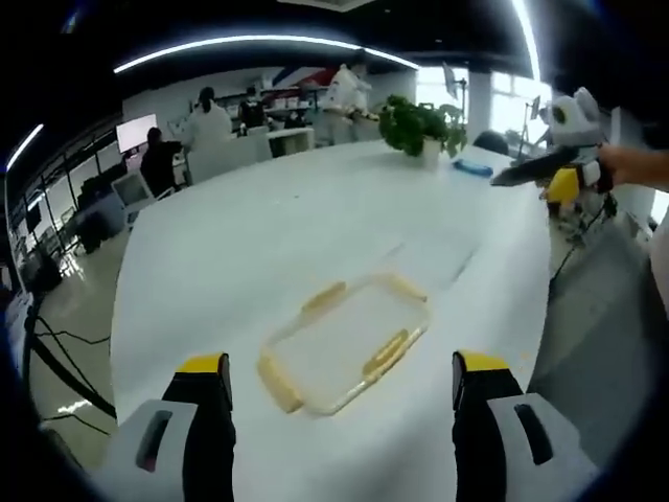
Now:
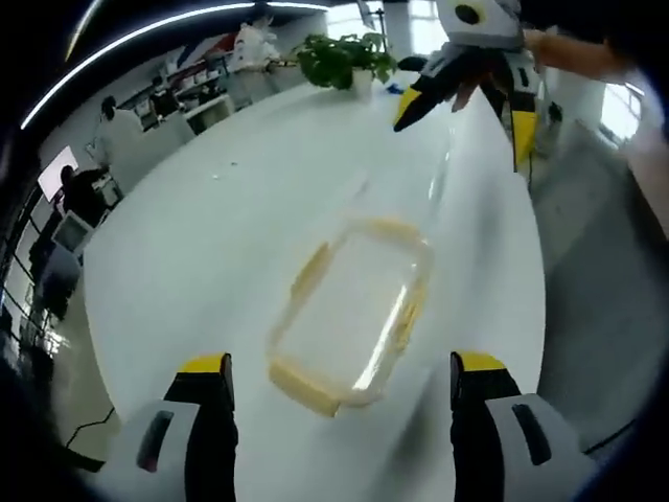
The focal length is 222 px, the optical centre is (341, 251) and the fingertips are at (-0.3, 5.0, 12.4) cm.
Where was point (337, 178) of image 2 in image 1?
[378, 235]
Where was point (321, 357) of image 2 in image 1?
[304, 365]
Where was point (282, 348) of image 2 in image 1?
[276, 350]
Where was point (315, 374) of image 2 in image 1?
[291, 375]
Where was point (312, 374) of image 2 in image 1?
[289, 374]
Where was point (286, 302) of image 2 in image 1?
[295, 318]
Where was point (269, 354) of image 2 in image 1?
[262, 350]
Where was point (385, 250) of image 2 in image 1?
[392, 304]
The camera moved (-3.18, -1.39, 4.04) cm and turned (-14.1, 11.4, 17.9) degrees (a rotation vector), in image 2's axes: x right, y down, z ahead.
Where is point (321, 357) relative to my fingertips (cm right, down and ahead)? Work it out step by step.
Match in image 1: (304, 365)
Lens distortion: too large to triangulate
Depth by eye ≈ 17.3 cm
Right of the camera ≈ -1.7 cm
Down from the camera ≈ 8.9 cm
From the fingertips = (right, down, depth) - fingertips = (-1.7, 8.9, 17.3) - (-0.3, 5.0, 12.4) = (-1.4, 3.9, 4.9) cm
Between the fingers? no
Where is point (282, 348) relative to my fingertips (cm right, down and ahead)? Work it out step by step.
Match in image 1: (276, 350)
Lens distortion: too large to triangulate
Depth by eye ≈ 18.1 cm
Right of the camera ≈ -5.3 cm
Down from the camera ≈ 8.7 cm
From the fingertips = (right, down, depth) - fingertips = (-5.3, 8.7, 18.1) - (-0.3, 5.0, 12.4) = (-5.0, 3.7, 5.7) cm
Between the fingers? no
